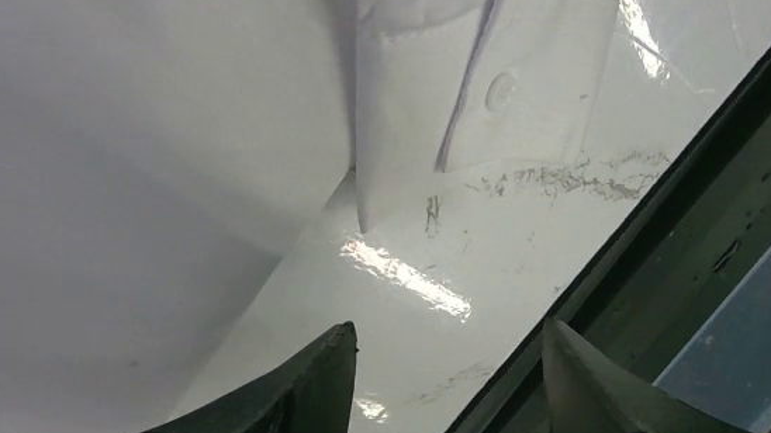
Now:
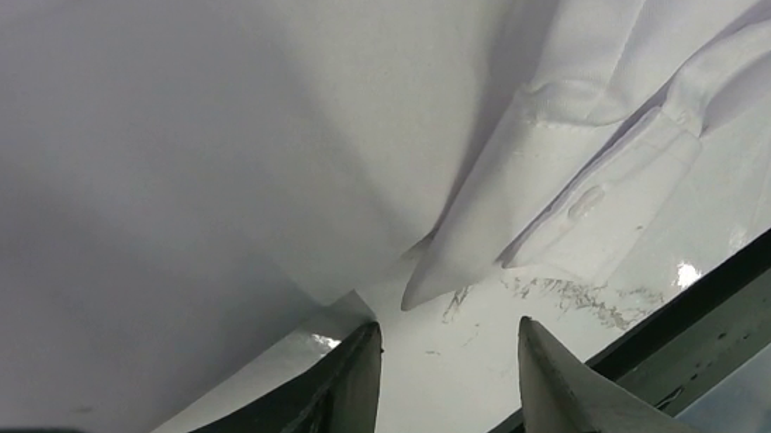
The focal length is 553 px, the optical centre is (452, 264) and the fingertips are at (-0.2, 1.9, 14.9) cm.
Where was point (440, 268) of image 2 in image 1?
[377, 190]
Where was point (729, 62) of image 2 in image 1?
out of view
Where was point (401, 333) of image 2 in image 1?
[389, 256]
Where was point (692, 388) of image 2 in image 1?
[753, 238]
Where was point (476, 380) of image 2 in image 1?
[493, 282]
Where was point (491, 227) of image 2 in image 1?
[409, 142]
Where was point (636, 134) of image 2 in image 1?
[497, 15]
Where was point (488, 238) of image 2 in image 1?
[413, 152]
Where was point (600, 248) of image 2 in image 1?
[550, 127]
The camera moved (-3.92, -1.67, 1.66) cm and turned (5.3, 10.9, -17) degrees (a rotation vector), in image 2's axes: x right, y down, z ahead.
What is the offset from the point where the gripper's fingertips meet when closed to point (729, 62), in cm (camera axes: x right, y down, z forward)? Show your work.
In image 1: out of view, so can't triangulate
Depth by eye: about 13.9 cm
Right of the camera = (x - centre x) * depth / focal length = (729 - 452) * 13.9 / 553 = 7.0 cm
Down from the camera = (y - centre y) * depth / focal length = (62 - 264) * 13.9 / 553 = -5.1 cm
Offset = (right, down, depth) - fingertips = (7.0, -5.1, 13.9) - (-0.2, 1.9, 14.9) = (7.2, -7.0, -1.0) cm
Would closing now pinch that exact spot? no
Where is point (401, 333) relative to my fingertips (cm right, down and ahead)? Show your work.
In image 1: (389, 256)
Lens distortion: small
Corrected for the turn = (389, 256) rotated by (-5.3, -10.9, 17) degrees = (278, 272)
Shift in x = 278 - 401 = -123 px
Pixels from centre = 278 - 452 = -174 px
Depth = (focal length * move right - pixels from centre * move ahead) / shift = (553 * (-3.92) - (-174) * 1.66) / (-123) = (-2167.76 - (-288.84)) / (-123) = -1878.92 / (-123) = 15.3 cm
Right of the camera = (x - centre x) * depth / focal length = (401 - 452) * 15.3 / 553 = -1.4 cm
Down from the camera = (y - centre y) * depth / focal length = (333 - 264) * 15.3 / 553 = 1.9 cm
Offset = (right, down, depth) - fingertips = (-1.4, 1.9, 15.3) - (-0.2, 1.9, 14.9) = (-1.2, 0.0, 0.4) cm
Would closing now pinch that exact spot? yes
